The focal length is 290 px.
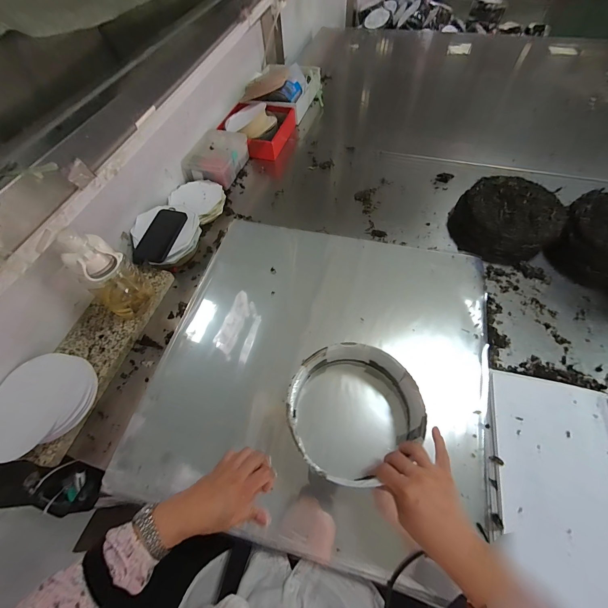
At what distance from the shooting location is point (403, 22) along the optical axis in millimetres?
1987

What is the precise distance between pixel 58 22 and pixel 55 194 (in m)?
0.36

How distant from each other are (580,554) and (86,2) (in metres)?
1.32

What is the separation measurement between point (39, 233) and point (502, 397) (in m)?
0.81

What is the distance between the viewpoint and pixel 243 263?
2.200ft

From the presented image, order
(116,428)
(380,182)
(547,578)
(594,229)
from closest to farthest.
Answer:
1. (547,578)
2. (116,428)
3. (594,229)
4. (380,182)

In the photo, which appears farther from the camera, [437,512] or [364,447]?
[364,447]

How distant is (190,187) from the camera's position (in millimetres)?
815

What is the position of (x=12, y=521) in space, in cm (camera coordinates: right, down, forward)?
(-55.6, 41.6, 54.9)

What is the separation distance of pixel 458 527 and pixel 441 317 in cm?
37.2

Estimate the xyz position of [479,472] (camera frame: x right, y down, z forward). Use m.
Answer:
(0.282, 0.271, 0.462)

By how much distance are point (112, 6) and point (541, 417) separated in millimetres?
1174

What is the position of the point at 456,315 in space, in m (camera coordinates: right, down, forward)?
(0.317, 0.023, 0.601)

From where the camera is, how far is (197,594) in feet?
1.37

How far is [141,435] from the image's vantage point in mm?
533

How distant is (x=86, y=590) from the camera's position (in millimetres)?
309

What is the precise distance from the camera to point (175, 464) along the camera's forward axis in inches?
21.63

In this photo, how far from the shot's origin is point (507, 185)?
692mm

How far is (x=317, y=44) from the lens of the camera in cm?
151.9

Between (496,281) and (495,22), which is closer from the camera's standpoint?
(496,281)

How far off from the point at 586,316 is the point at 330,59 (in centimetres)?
195.9

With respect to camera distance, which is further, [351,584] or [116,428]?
[116,428]

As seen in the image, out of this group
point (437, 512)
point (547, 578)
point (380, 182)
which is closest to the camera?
point (437, 512)
